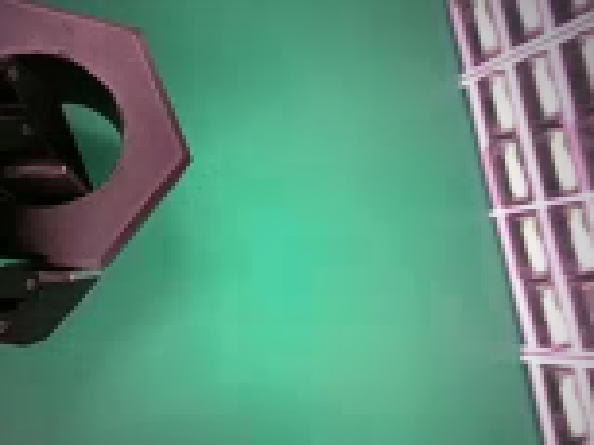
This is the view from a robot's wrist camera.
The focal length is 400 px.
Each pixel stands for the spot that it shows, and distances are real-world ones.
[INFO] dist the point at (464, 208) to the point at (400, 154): 11.2 cm
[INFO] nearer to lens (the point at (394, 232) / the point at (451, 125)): the point at (394, 232)
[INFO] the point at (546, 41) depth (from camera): 43.1 cm
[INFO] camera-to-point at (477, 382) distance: 41.1 cm
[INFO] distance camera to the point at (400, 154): 39.6 cm
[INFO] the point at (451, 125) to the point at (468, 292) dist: 18.5 cm
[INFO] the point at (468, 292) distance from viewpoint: 42.9 cm
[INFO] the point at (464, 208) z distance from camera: 45.2 cm
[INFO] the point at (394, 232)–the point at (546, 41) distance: 26.4 cm
